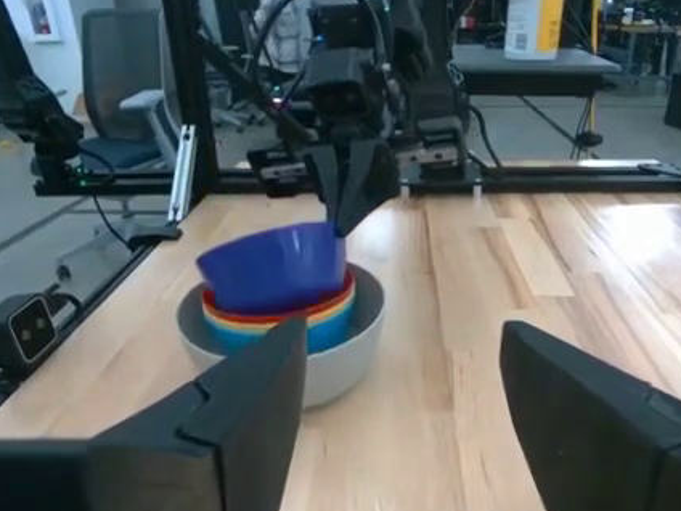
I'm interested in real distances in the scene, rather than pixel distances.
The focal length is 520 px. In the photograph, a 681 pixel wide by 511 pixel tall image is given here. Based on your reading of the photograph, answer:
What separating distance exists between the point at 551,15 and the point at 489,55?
154mm

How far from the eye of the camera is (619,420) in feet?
0.211

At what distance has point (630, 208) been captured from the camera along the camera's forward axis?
0.698 meters

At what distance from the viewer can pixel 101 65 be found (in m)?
2.426

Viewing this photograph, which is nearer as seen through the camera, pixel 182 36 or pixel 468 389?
pixel 468 389

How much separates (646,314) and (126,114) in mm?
2388

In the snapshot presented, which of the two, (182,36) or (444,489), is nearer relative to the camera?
(444,489)

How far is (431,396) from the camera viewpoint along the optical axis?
38.5 centimetres

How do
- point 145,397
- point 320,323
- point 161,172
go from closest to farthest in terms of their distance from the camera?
point 320,323, point 145,397, point 161,172

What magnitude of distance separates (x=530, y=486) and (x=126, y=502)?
321 mm

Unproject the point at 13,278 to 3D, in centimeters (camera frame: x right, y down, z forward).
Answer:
(-150.8, 10.7, 247.0)

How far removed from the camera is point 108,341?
1.542ft

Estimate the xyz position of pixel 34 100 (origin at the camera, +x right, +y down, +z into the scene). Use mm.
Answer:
(-445, -226, 774)

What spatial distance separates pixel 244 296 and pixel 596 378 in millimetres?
308

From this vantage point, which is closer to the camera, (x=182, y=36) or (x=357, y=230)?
(x=357, y=230)

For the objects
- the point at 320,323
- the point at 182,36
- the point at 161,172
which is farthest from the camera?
the point at 161,172

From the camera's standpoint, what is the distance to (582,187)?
76.9 centimetres

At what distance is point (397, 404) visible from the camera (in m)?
0.380

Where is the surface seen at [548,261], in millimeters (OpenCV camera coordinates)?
(232, 6, 571)

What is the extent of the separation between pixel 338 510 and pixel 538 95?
1012mm

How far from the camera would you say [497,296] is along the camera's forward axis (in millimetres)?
509

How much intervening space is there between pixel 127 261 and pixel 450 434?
435 mm

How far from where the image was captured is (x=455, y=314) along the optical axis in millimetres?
483
